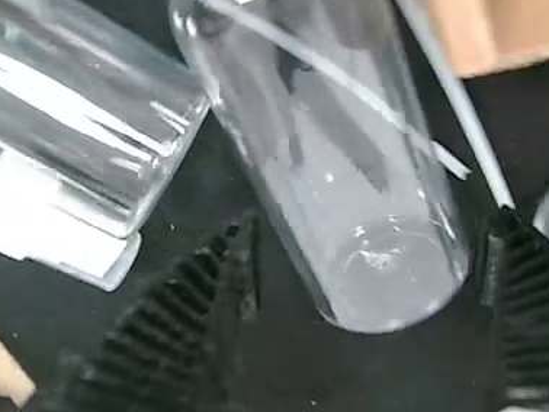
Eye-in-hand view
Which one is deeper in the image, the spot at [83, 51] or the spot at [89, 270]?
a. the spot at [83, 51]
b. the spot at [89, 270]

b

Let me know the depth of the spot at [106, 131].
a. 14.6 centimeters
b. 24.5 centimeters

a

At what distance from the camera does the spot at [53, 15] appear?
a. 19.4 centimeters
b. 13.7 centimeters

b

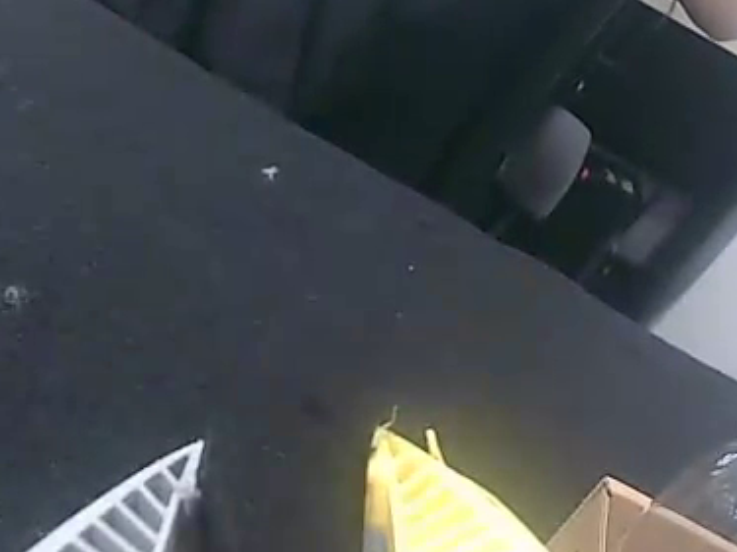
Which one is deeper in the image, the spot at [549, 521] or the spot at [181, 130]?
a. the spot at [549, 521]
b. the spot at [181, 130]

b

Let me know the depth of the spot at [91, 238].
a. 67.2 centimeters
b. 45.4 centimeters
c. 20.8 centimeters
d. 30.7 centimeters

d

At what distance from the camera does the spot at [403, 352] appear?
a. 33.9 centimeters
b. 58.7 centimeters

a

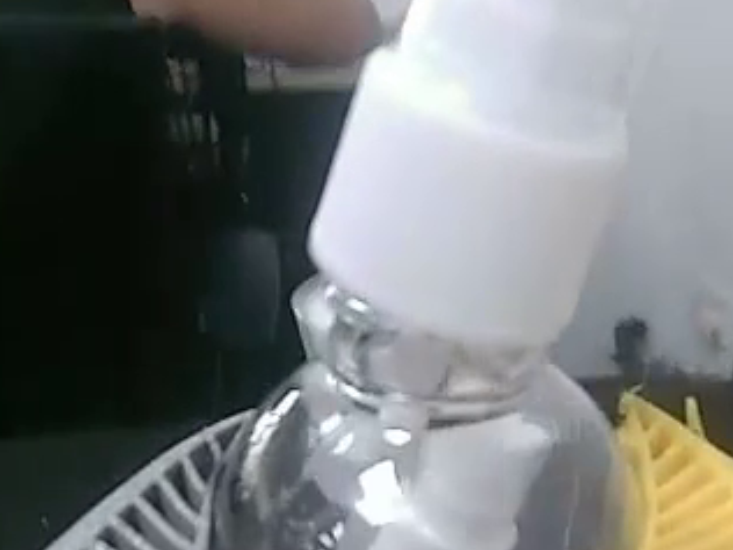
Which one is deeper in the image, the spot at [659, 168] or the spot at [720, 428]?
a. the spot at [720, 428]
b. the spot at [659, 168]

b

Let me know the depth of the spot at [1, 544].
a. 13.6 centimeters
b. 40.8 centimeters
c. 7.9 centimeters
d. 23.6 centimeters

b

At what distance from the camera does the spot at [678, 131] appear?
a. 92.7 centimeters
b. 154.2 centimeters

b

